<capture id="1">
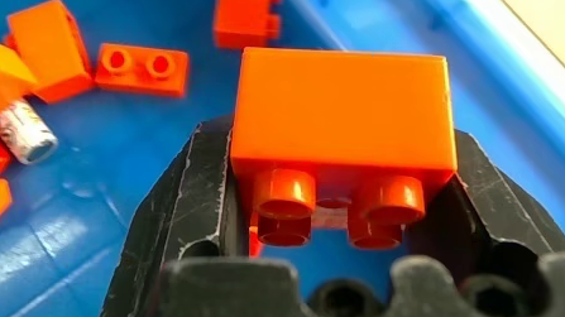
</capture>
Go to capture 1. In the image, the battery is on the left.
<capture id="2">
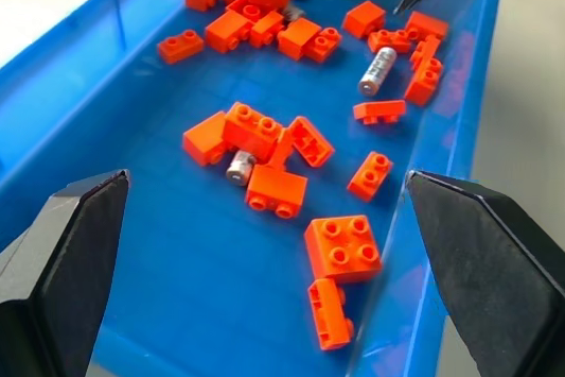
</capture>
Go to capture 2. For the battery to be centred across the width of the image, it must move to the left.
